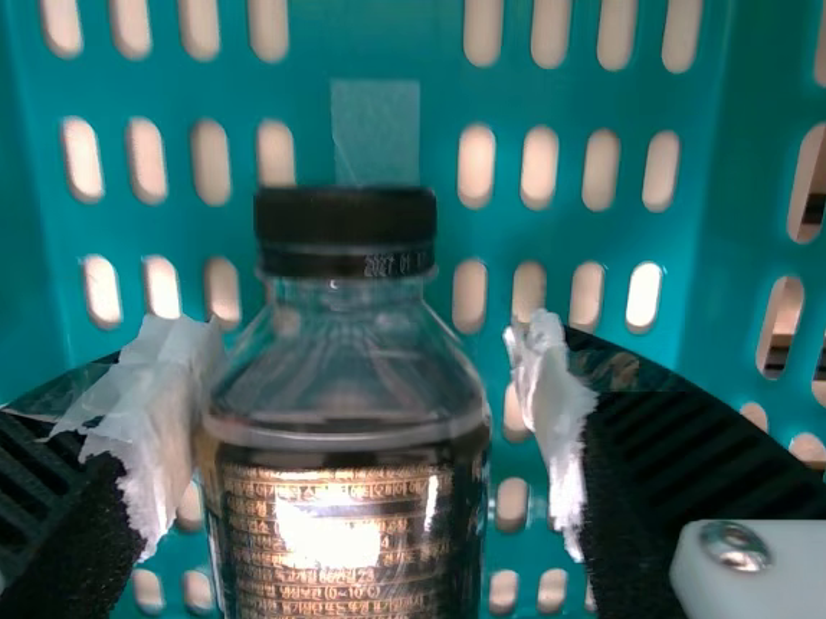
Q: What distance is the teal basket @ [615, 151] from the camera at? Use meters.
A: 0.16 m
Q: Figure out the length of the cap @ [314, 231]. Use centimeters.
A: 4 cm
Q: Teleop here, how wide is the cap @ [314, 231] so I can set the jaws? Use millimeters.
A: 18 mm
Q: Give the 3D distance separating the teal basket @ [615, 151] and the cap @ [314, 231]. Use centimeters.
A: 10 cm
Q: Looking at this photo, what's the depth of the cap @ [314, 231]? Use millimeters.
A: 113 mm
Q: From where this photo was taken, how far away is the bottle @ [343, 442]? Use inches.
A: 4 in
